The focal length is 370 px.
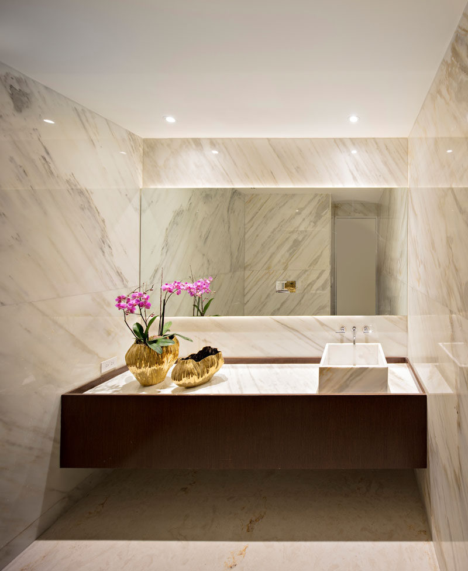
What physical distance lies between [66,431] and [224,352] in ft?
3.82

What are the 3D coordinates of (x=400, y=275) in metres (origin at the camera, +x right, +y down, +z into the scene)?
(1.19, -0.07, 2.65)

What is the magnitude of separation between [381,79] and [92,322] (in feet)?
6.77

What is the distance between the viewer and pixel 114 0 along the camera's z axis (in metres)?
1.34

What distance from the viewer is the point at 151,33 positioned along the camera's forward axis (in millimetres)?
1521

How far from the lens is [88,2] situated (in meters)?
1.35

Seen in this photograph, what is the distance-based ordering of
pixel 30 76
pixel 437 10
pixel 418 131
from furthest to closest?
pixel 418 131, pixel 30 76, pixel 437 10

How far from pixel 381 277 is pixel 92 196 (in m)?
2.06

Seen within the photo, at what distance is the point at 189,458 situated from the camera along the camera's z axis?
6.46 ft

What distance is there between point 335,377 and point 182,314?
4.05ft

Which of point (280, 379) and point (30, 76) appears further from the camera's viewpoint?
point (280, 379)

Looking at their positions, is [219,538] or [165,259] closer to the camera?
[219,538]

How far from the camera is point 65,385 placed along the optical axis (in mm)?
2039

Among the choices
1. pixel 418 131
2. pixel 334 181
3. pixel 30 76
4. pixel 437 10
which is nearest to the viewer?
pixel 437 10

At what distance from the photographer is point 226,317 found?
9.07ft

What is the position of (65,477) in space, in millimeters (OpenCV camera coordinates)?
(-947, 1078, 2094)

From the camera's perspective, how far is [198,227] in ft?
9.09

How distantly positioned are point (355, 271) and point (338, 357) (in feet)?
2.13

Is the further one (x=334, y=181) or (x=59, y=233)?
(x=334, y=181)

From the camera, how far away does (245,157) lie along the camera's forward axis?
9.08 ft

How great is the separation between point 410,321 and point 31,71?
2630 millimetres

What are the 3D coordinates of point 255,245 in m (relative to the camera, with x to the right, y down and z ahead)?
(0.16, -0.30, 2.76)

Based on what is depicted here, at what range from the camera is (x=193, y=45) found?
161 centimetres
